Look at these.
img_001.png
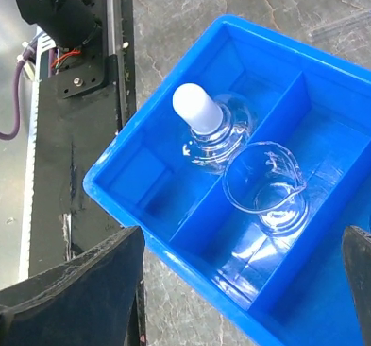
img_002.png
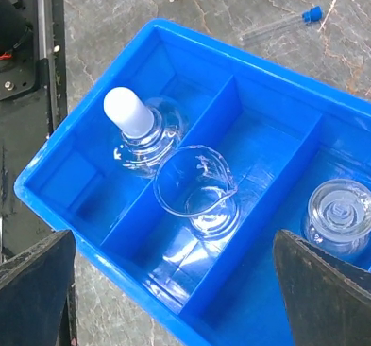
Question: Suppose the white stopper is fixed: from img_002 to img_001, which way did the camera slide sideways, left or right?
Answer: left

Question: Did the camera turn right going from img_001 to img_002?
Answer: yes

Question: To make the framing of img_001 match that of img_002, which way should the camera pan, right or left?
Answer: right

